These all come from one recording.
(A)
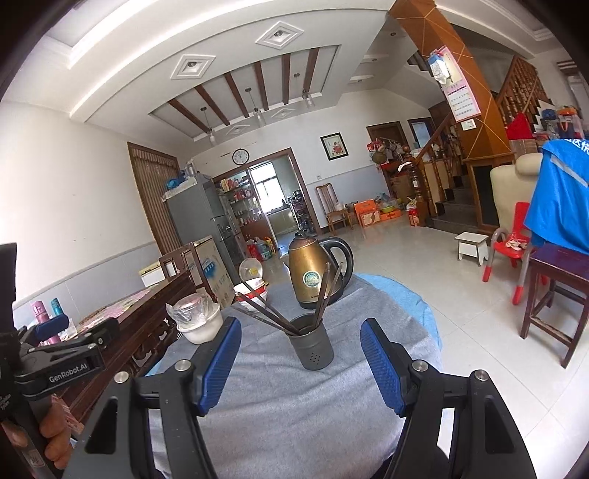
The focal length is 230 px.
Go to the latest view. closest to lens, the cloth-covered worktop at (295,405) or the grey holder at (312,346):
The cloth-covered worktop.
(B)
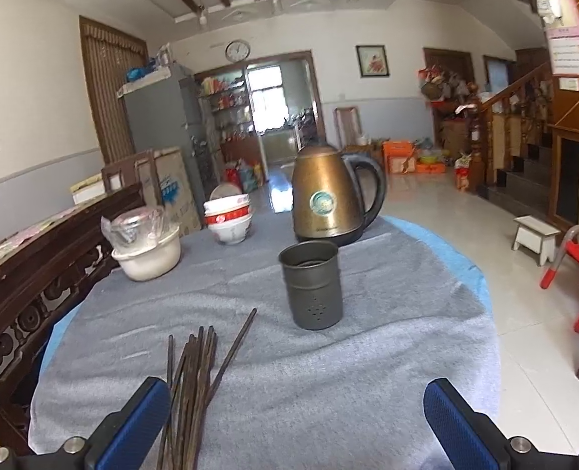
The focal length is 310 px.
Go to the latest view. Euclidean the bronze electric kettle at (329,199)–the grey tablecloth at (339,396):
40.8 cm.
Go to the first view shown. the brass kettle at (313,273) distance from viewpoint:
66.9 cm.
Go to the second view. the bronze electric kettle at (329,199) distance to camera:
61.6 cm.
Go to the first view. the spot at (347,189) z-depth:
473.1 cm.
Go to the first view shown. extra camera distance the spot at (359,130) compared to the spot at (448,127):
189.9 cm.
